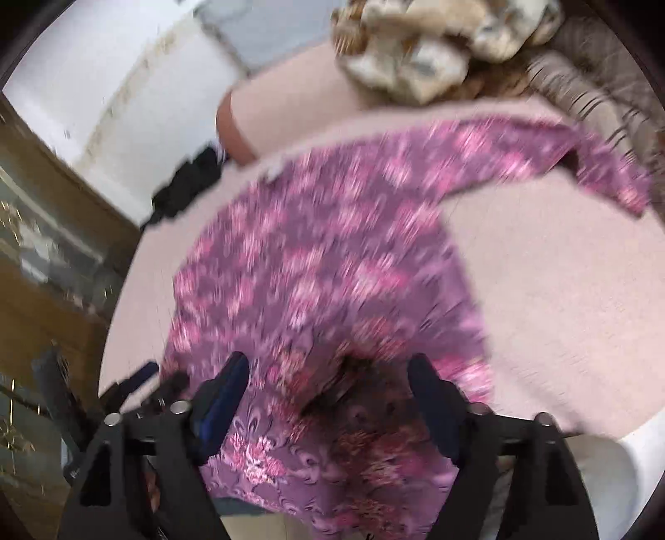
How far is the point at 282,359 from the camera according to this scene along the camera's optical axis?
231 mm

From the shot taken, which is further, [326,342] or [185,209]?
[185,209]

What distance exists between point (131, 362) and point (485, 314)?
596 mm

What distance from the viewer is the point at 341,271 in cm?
25.1

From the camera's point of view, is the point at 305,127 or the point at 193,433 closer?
the point at 193,433

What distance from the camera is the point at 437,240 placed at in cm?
21.2

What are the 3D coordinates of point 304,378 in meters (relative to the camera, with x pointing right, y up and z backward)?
(-0.021, -0.082, -0.207)

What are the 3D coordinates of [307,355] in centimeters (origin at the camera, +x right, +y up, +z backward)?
(-1.9, -6.4, -21.9)

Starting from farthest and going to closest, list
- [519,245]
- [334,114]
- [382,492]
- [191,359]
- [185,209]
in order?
[185,209] > [334,114] > [191,359] > [519,245] > [382,492]

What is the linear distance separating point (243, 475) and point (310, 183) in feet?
1.30

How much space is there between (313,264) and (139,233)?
1294 millimetres

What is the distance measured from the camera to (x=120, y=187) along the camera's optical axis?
894 mm

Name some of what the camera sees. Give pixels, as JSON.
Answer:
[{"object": "wooden glass-front cabinet", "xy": [53, 258]}]

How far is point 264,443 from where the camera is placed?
0.654 feet

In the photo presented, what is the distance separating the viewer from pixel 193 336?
0.32m

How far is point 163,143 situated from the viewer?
0.78 metres

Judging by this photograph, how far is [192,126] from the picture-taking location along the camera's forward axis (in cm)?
74.7

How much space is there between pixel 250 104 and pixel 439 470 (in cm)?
76.0
